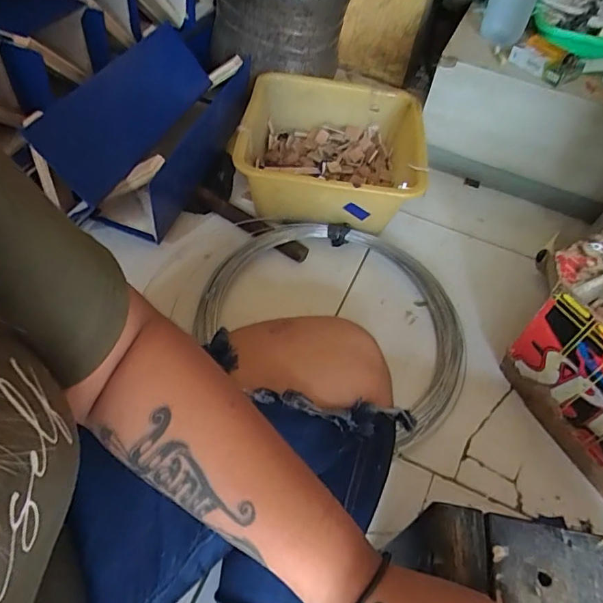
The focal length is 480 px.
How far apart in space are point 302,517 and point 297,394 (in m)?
0.127

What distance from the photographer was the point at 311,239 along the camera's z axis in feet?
2.345

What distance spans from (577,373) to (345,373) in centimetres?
27.0

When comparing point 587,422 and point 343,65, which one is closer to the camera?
point 587,422

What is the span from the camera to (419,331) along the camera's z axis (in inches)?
25.81

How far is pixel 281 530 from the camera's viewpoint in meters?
0.258

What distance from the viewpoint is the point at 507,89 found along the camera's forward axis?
695mm

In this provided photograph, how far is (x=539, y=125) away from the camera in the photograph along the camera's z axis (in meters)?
0.728

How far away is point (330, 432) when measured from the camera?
1.262 ft

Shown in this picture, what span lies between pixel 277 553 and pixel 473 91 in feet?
2.275

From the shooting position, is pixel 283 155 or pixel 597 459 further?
pixel 283 155

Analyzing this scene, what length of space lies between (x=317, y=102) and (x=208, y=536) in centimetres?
67.2

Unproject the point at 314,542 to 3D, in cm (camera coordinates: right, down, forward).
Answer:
(0.7, 12.5, 25.5)

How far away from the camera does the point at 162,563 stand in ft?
1.185

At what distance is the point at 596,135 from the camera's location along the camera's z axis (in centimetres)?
71.5

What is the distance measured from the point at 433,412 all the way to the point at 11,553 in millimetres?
479

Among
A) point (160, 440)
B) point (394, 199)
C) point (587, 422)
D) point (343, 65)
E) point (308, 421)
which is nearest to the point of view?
point (160, 440)

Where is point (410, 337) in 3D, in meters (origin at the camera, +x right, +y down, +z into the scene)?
(0.146, 0.048, 0.651)

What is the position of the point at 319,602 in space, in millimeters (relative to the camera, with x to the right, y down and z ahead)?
(9, 152, 249)

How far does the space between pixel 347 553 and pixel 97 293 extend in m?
0.188

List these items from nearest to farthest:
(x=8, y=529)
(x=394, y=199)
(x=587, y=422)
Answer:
1. (x=8, y=529)
2. (x=587, y=422)
3. (x=394, y=199)

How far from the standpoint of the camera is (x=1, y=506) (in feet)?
0.558

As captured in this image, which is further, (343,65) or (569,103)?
(343,65)
